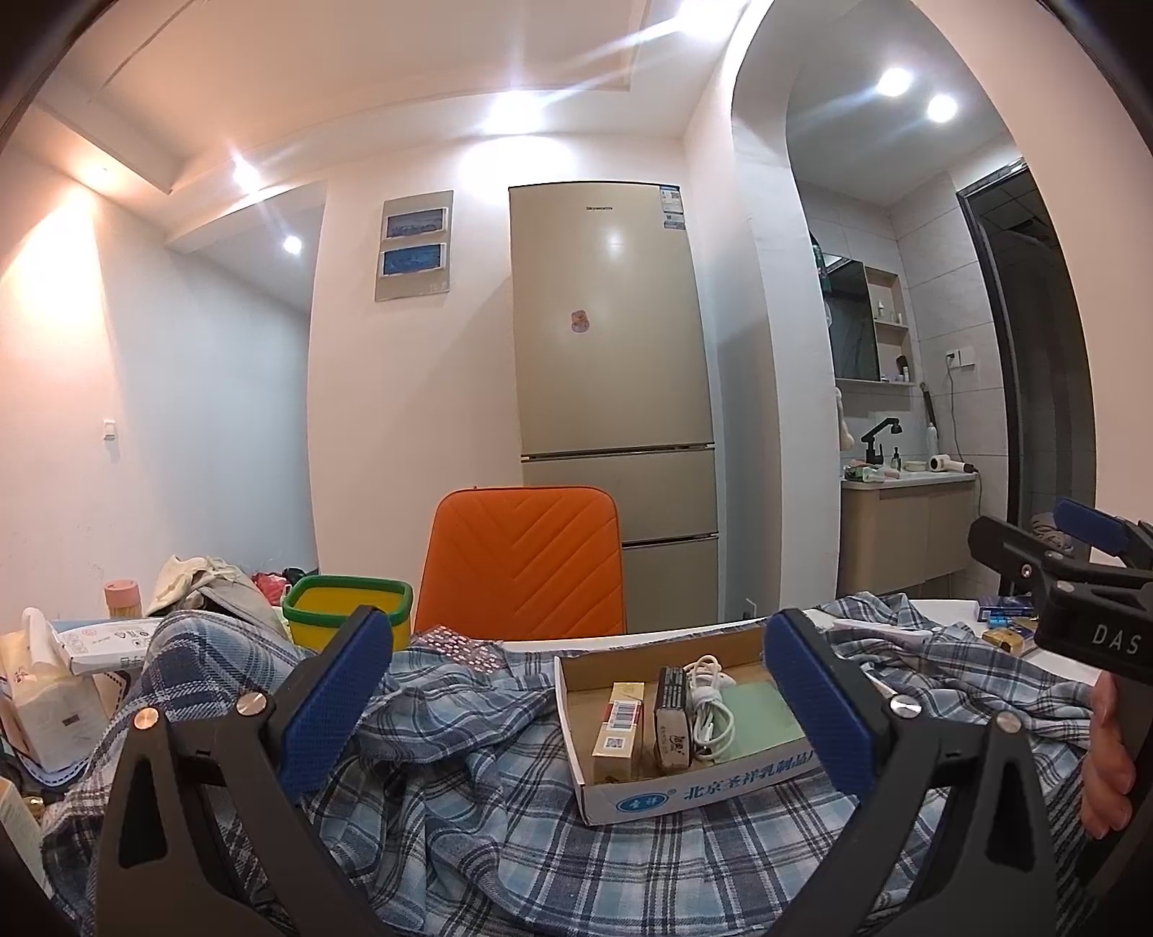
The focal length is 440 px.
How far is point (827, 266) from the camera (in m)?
1.60
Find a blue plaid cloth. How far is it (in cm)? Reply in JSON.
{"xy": [446, 811], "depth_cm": 21.9}
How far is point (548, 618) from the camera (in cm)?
69.0
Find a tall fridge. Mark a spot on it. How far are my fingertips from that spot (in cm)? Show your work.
Where the fingertips would meet: pixel (573, 597), depth ~ 13.1 cm
Tall fridge: pixel (606, 313), depth ~ 111.0 cm
Ahead = object depth - fingertip depth = 111.0 - 13.1 = 97.9 cm
Right of the fingertips ~ 8.4 cm
Down from the fingertips ~ -47.7 cm
Total distance = sqrt(ahead**2 + right**2 + down**2) = sqrt(97.9**2 + 8.4**2 + (-47.7)**2) = 109.2 cm
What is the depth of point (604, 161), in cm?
157.2
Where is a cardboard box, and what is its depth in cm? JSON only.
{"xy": [586, 678], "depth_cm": 38.1}
